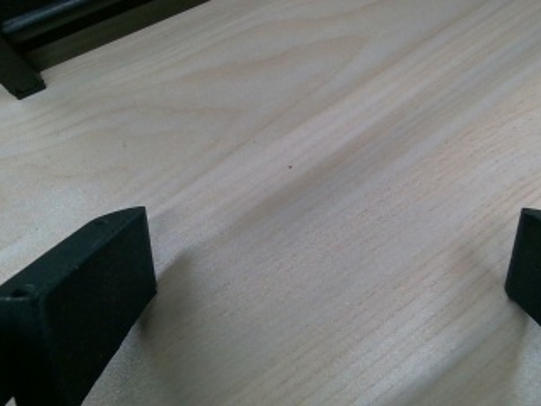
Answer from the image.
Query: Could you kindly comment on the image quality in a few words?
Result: Slightly soft and grainy
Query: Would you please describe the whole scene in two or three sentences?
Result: The view looks down on a pale surface with a wood-grain pattern, which is mostly empty. Dark gripper fingers reach in from the left and right edges, and part of a dark object with a bar-like shape is visible in the top-left corner.
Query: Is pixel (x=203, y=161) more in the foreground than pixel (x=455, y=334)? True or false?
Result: False
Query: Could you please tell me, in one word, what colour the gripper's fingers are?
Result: Black
